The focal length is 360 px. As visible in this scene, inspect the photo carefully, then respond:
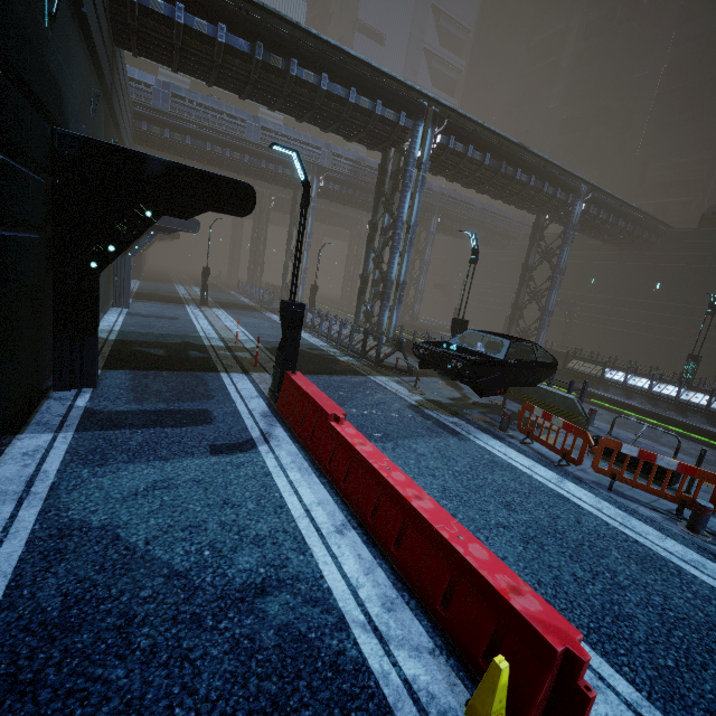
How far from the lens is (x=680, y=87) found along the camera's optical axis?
39.3m

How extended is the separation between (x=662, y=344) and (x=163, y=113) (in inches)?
1667

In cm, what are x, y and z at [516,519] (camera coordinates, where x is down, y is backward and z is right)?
(256, -566, 250)

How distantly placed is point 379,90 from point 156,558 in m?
18.6

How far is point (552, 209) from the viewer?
24.3 m

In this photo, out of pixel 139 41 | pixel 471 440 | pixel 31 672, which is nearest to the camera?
pixel 31 672

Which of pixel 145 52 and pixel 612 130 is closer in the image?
pixel 145 52

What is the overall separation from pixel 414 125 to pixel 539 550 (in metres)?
18.5

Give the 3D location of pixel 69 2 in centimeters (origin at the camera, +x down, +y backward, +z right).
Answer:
(-798, -804, -647)

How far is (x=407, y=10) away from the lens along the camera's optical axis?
54750mm

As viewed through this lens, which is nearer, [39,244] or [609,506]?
[39,244]

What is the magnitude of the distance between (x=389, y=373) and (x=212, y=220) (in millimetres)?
79736

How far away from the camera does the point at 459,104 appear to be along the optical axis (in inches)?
2618

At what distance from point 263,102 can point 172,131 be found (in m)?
13.8

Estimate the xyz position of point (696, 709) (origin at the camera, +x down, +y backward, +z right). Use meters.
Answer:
(3.17, -3.22, 3.05)

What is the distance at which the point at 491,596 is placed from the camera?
318 centimetres

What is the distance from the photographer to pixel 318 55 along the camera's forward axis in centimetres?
1422

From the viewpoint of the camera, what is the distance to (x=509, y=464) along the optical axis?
7.61 m

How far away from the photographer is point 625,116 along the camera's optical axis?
47.2 metres

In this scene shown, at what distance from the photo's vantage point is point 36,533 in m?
3.87

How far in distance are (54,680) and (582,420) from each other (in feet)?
40.4

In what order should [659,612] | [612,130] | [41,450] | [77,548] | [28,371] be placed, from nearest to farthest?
1. [77,548]
2. [659,612]
3. [41,450]
4. [28,371]
5. [612,130]

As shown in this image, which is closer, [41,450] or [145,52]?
[41,450]
